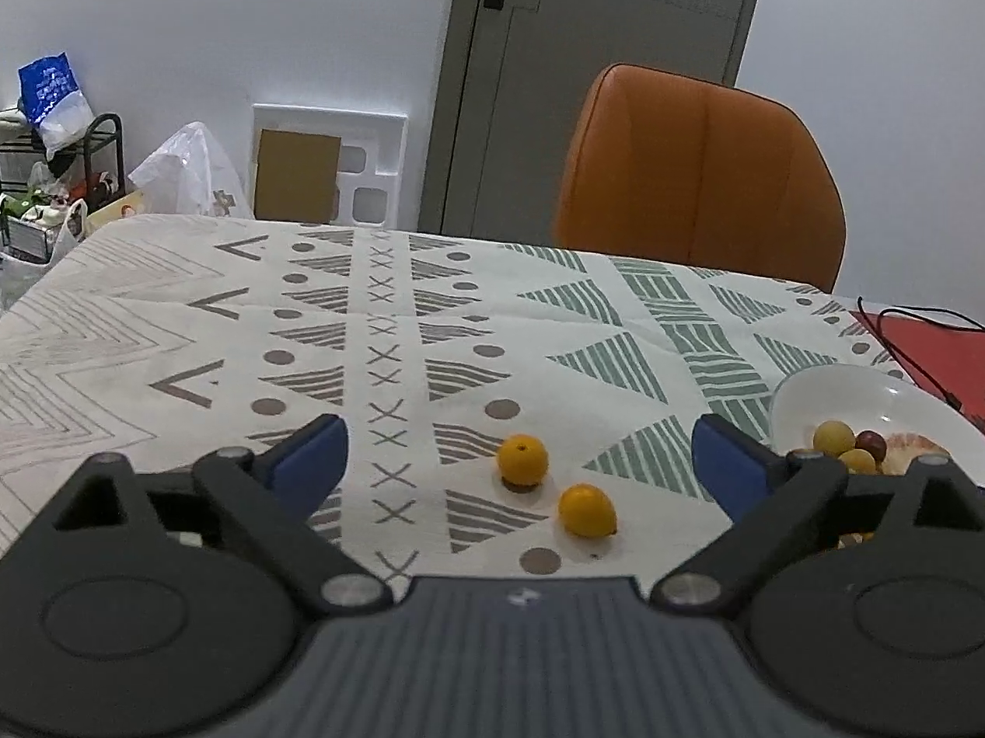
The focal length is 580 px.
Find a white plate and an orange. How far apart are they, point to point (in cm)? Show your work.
White plate: at (863, 398), depth ≈ 34.5 cm
Orange: at (522, 454), depth ≈ 26.6 cm
Offset in the image plane ≈ 23.5 cm
Depth offset = 34.5 − 26.6 = 7.9 cm
Distance = √(offset in the image plane² + depth offset²) = √(23.5² + 7.9²) = 24.8 cm
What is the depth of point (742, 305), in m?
0.489
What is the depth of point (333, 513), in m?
0.226
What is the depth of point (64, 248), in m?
1.185
